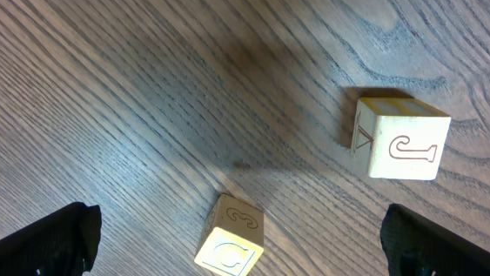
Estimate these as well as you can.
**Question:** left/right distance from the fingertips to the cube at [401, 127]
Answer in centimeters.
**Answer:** right: 8

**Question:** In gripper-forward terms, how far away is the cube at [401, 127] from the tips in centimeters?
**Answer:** 4

